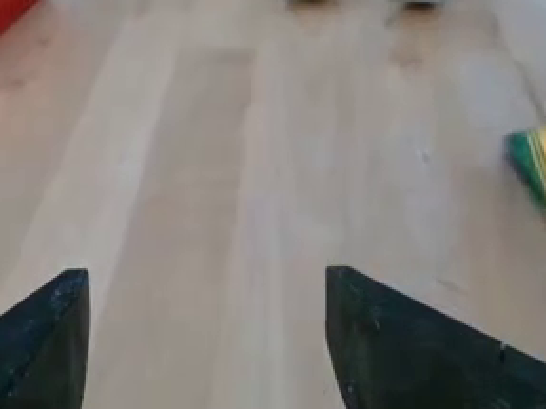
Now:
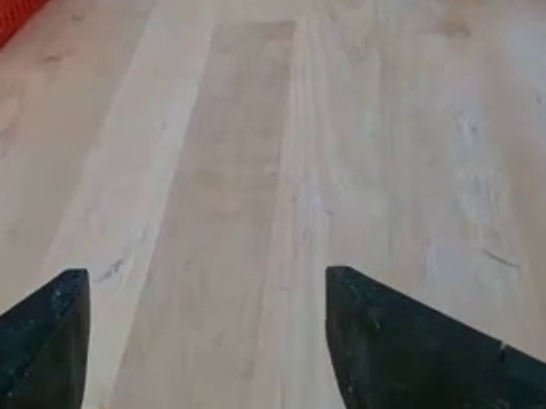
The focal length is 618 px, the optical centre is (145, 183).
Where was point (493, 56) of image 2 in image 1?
[443, 86]
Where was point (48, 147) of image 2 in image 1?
[10, 170]
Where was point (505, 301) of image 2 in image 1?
hidden
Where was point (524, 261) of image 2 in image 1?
[469, 287]
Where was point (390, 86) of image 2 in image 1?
[346, 114]
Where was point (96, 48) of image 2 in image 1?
[60, 71]
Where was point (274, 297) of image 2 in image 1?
[231, 323]
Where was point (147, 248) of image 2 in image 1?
[107, 273]
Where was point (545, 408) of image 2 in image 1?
on the gripper
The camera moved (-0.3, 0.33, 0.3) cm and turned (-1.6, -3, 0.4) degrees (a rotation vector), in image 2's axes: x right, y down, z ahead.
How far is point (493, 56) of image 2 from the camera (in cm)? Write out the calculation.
In image 1: (443, 86)
Lens distortion: small
With the camera's turn undone = (443, 86) rotated by (1.6, 3, -0.4) degrees = (485, 63)
Disparity in x = 485 - 493 = -8 px, too small to triangulate
Estimated depth ≈ 30.5 cm
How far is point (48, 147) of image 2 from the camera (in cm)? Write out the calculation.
In image 1: (10, 170)
Lens distortion: small
With the camera's turn undone = (10, 170) rotated by (1.6, 3, -0.4) degrees = (43, 154)
Disparity in y = 154 - 147 = 7 px, too small to triangulate
Estimated depth ≈ 31.7 cm
